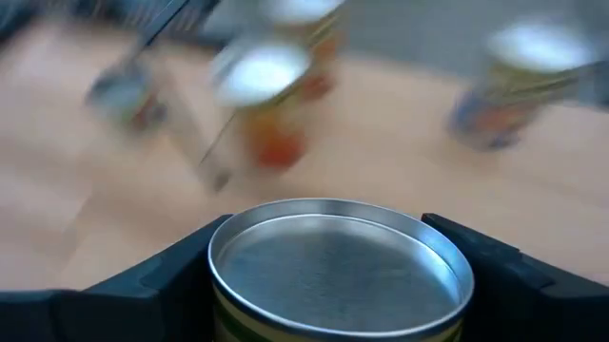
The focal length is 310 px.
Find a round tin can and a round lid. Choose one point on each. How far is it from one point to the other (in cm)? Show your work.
Round tin can: pixel (540, 53), depth ≈ 23.7 cm
Round lid: pixel (261, 66), depth ≈ 23.9 cm
Gap in the image plane ≈ 21.6 cm
Depth gap = 23.9 − 23.7 = 0.2 cm
Straight-line distance = √(gap in the image plane² + depth gap²) = √(21.6² + 0.2²) = 21.6 cm
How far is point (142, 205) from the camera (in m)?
0.336
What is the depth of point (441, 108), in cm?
34.2
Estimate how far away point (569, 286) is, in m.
0.061
